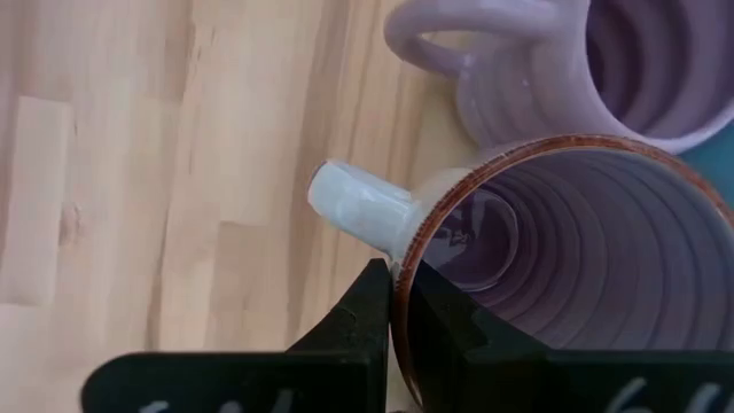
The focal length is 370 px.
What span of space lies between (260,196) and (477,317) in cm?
31.6

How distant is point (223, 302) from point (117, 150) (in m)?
0.171

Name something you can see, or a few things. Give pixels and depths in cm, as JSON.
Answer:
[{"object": "handle", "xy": [357, 207], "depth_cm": 11.9}]

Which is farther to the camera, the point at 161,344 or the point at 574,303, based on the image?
the point at 161,344

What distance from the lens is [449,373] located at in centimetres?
6.8

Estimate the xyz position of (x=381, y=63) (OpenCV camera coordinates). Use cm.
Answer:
(1.7, -14.2, 36.4)

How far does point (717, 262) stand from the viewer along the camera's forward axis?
9.7cm

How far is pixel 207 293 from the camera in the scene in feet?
1.187

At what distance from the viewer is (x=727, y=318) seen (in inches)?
3.76

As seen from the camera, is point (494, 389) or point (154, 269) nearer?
point (494, 389)

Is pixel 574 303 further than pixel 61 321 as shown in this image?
No

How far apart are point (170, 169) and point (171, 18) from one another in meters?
0.135

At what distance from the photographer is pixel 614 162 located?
3.83 inches

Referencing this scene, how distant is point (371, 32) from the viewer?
360 millimetres

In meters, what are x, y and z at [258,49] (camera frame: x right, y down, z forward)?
(-0.098, -0.148, 0.347)

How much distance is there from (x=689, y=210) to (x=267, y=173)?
31.9cm

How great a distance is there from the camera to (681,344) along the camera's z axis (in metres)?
0.102

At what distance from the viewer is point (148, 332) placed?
0.357 m
